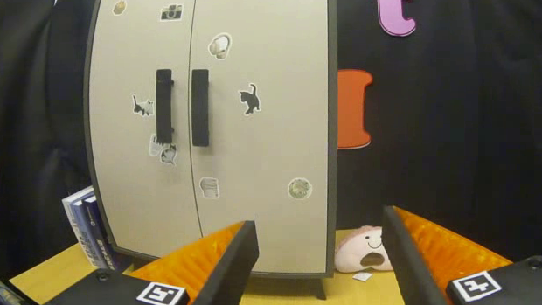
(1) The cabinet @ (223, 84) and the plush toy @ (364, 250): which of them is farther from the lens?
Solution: That's the plush toy.
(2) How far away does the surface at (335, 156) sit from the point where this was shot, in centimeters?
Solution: Looks like 50.0 centimeters.
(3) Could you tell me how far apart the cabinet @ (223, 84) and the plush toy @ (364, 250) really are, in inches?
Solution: That's roughly 23.6 inches.
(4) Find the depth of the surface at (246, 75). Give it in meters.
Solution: Roughly 0.478 meters.
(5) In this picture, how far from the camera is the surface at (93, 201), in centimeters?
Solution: I'd estimate 59.3 centimeters.
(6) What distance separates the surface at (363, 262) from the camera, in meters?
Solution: It's 0.706 meters away.
